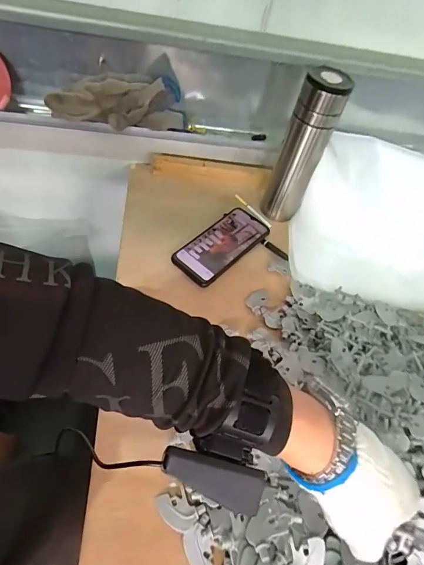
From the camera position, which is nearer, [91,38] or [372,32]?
[91,38]

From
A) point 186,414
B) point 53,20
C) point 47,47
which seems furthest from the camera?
point 47,47

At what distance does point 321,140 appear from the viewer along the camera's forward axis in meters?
0.529

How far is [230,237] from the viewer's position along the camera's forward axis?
56.9 cm

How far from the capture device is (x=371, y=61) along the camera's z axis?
0.547 meters

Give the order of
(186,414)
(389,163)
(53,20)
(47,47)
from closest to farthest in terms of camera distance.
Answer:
(186,414) < (53,20) < (47,47) < (389,163)

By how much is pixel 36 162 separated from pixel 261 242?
444mm

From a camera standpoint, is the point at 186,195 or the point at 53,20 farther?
the point at 186,195

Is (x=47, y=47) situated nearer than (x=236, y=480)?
No

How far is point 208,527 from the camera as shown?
0.339 m

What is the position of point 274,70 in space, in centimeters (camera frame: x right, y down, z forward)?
(11.2, -38.0, 61.9)

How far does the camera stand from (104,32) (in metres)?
0.460

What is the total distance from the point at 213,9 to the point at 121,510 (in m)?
0.701

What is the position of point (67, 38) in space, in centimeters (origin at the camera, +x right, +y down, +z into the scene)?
(-20.0, -33.8, 47.8)

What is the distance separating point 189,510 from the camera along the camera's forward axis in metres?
0.349

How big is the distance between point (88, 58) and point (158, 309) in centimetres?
47.2

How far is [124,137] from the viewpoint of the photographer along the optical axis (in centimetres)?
56.9

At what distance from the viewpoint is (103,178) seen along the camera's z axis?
690 mm

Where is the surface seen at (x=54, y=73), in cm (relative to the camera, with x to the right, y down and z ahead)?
(-24.8, -33.0, 54.6)

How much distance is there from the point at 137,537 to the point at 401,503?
24.3 cm

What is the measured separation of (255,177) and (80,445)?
529mm

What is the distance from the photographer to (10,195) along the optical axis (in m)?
0.698

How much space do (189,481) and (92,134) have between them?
53.0 centimetres
